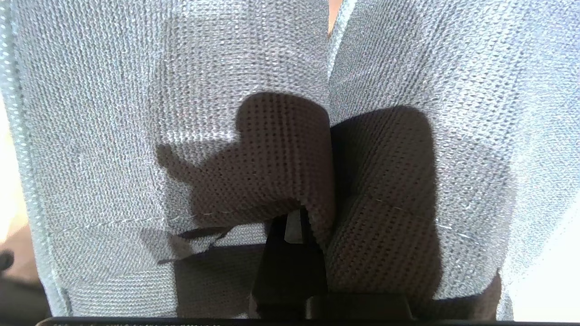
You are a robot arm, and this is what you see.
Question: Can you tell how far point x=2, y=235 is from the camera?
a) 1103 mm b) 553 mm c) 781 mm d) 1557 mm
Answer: b

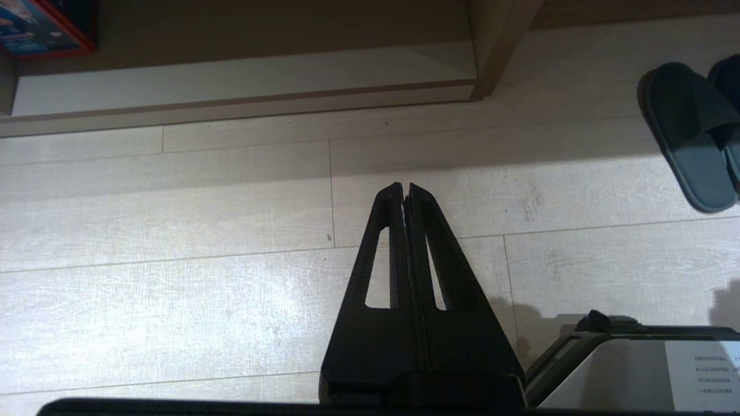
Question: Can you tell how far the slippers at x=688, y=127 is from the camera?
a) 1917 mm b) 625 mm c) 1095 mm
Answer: b

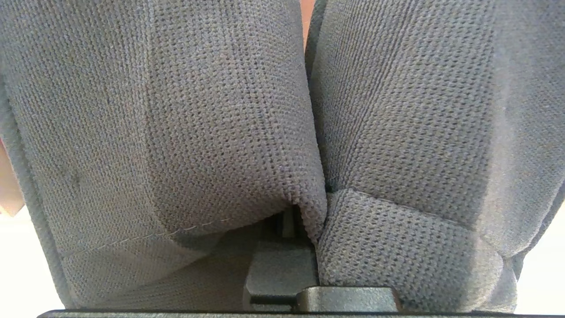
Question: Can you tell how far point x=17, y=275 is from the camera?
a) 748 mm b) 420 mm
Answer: a

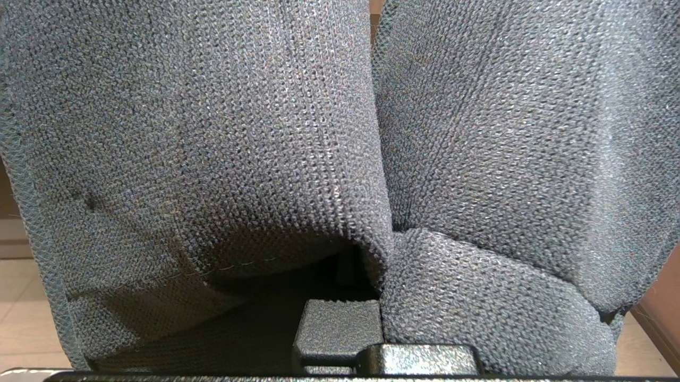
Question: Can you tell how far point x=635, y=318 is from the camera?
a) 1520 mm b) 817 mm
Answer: b

